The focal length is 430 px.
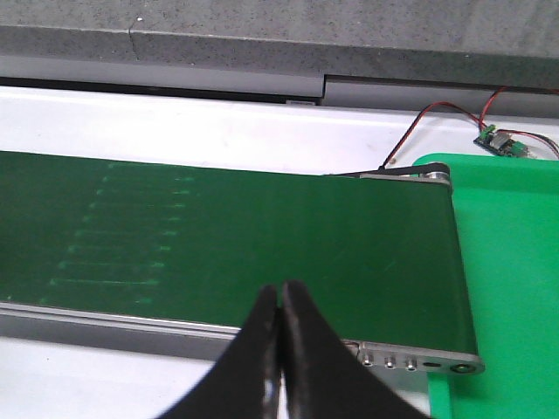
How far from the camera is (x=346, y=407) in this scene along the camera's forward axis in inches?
2.41

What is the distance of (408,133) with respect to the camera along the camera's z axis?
0.490 m

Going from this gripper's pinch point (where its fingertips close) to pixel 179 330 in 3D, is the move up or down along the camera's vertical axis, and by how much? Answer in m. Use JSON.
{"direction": "down", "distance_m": 0.059}

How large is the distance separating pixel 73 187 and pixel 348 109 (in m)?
0.332

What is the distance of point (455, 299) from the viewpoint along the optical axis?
30.3 centimetres

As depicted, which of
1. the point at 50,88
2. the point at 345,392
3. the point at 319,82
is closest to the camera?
the point at 345,392

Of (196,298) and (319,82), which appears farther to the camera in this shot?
(319,82)

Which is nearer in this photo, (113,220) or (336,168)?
(113,220)

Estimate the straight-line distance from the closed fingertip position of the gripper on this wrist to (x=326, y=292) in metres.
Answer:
0.199

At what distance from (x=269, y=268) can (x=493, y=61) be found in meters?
0.338

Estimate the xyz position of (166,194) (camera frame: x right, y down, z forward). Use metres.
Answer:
(-0.095, -0.004, 0.371)

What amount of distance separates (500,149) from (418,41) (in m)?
0.151

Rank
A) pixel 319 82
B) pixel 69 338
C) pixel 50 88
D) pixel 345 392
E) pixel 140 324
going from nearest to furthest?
pixel 345 392 → pixel 140 324 → pixel 69 338 → pixel 319 82 → pixel 50 88

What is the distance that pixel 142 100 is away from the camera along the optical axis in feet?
1.842

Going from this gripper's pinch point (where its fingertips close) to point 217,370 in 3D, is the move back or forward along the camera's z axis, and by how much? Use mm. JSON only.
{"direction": "back", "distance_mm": 43}

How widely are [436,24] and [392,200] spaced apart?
25.4cm

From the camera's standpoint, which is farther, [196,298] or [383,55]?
[383,55]

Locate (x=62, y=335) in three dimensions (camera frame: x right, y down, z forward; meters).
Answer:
(-0.168, 0.107, 0.340)

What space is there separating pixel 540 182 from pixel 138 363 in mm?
416

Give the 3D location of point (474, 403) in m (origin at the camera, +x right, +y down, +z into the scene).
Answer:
(0.145, 0.150, 0.318)

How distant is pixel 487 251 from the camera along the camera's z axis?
40.3cm

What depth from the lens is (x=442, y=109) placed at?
535mm

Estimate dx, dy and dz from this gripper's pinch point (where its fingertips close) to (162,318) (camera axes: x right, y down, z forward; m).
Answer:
(-0.082, 0.051, 0.185)

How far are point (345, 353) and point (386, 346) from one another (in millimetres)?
224

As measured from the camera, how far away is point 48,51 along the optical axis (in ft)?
1.719

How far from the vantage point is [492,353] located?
1.120 ft

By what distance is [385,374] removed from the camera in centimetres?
33.6
